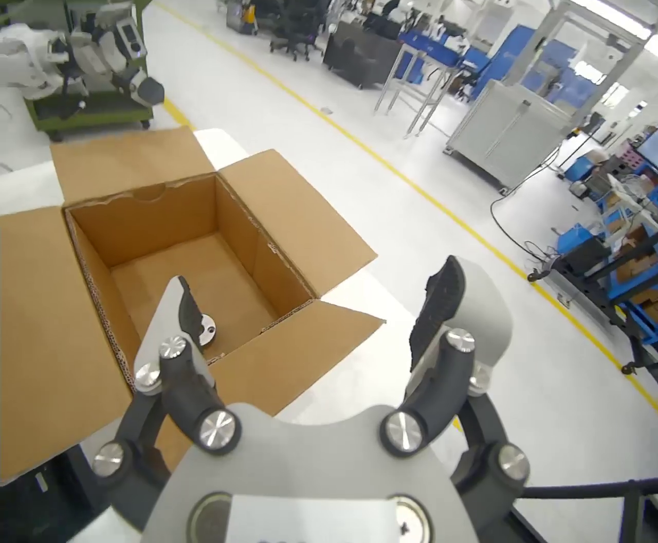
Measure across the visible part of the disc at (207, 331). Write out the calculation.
Actual size ≈ 4.7 cm
Endpoints: (206, 345), (209, 316)
Size in the image = √((209 − 206)² + (345 − 316)²) = 29 px
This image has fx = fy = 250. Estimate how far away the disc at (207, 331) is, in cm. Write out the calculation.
Distance from the camera = focal length × actual size ÷ size in the image = 250 × 4.7 ÷ 29 = 40.5 cm
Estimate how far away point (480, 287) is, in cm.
8.0
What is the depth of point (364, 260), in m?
0.375
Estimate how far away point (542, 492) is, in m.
0.457
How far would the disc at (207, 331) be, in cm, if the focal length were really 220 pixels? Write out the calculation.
Distance from the camera = focal length × actual size ÷ size in the image = 220 × 4.7 ÷ 29 = 35.7 cm
